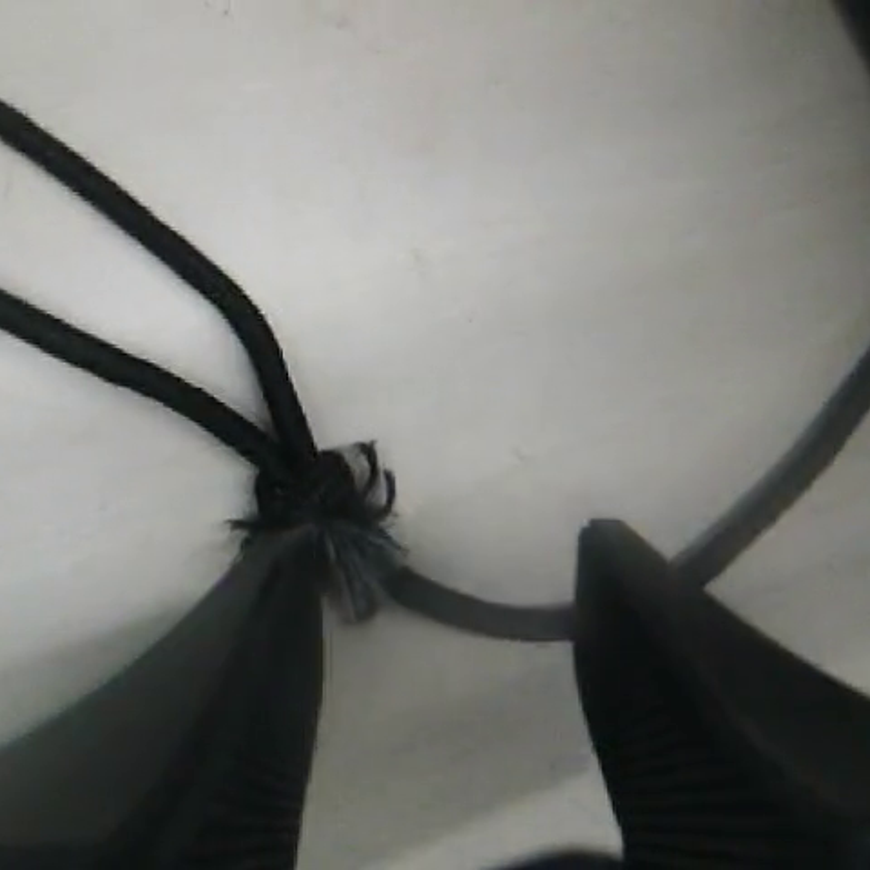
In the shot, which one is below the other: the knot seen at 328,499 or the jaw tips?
The jaw tips appear below the knot seen at 328,499 in the shot.
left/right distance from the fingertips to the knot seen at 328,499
The side offset from the fingertips to the knot seen at 328,499 works out to 2.5 centimeters left.
